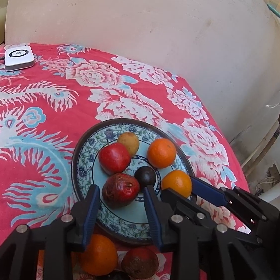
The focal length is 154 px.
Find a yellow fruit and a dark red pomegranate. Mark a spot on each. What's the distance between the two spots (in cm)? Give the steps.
Yellow fruit: pixel (129, 143), depth: about 16.1 cm
Dark red pomegranate: pixel (121, 190), depth: about 11.9 cm
Gap across the image: about 4.0 cm
Depth gap = 16.1 - 11.9 = 4.2 cm
Total distance = sqrt(gap across the image^2 + depth gap^2) = sqrt(4.0^2 + 4.2^2) = 5.8 cm
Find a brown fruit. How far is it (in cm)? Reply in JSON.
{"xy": [139, 263], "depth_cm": 9.2}
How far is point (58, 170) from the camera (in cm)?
14.3
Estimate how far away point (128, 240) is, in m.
0.113
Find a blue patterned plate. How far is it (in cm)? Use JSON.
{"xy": [87, 169], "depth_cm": 14.7}
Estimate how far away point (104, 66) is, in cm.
29.3
